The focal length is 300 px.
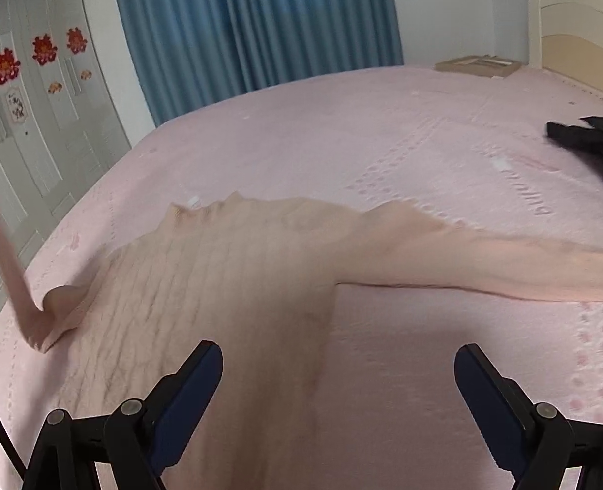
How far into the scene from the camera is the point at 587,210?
27.1 centimetres

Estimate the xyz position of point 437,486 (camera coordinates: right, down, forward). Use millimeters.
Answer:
(81, 153, 133)

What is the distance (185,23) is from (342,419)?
7.324 ft

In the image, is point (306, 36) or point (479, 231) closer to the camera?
point (479, 231)

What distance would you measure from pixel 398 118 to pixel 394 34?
1.452m

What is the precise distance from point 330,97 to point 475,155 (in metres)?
0.610

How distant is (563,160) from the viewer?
0.372m

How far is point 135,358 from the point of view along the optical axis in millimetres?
270

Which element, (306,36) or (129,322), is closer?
(129,322)

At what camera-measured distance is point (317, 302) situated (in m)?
0.277

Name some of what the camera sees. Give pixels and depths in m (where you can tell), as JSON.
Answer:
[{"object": "peach ribbed sweater", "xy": [235, 282], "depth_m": 0.322}, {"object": "sleeve", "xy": [18, 291]}, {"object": "pink bedspread", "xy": [382, 134], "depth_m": 0.566}]

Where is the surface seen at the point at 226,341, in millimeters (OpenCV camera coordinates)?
(-71, 87, 263)

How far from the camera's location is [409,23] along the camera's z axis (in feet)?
4.944

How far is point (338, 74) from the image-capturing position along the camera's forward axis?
1280 mm

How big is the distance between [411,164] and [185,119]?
122.6 cm

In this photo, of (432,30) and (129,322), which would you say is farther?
(432,30)

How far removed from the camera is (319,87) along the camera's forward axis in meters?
1.082

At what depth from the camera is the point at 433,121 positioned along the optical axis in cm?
57.9
